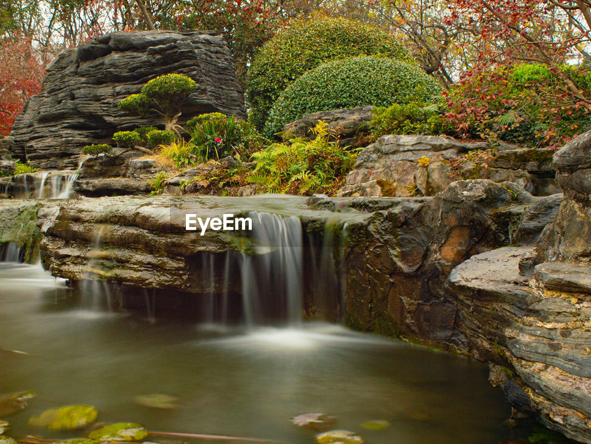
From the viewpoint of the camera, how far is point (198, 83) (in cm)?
1387

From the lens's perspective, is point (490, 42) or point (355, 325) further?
point (490, 42)

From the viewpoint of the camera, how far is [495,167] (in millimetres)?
5939

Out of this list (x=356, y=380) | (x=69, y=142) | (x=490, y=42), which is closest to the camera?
(x=356, y=380)

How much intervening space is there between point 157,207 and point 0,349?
1734 millimetres

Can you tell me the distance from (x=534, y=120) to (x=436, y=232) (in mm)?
4191

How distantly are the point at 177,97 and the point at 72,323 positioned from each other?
9.82m

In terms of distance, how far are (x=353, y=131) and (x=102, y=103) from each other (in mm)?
9167

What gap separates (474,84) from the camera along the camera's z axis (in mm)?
5668

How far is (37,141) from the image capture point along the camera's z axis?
45.9 ft

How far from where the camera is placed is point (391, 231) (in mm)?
3825

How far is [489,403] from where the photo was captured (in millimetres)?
2831

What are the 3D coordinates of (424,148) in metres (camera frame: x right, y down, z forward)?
(1.84, -1.05, 6.74)

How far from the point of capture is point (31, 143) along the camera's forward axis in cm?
1396

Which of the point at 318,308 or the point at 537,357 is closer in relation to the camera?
the point at 537,357

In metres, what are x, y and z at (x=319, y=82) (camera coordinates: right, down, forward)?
(0.51, -3.00, 10.09)

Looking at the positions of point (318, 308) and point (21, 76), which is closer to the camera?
point (318, 308)

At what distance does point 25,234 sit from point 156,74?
8514 millimetres

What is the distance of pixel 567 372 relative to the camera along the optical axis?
2.14 metres

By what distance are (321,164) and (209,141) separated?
3.41 meters

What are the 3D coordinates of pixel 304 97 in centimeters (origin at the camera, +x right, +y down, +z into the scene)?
(19, -273, 1026)

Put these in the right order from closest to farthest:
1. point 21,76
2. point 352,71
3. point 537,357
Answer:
point 537,357 < point 352,71 < point 21,76

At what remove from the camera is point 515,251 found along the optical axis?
313cm
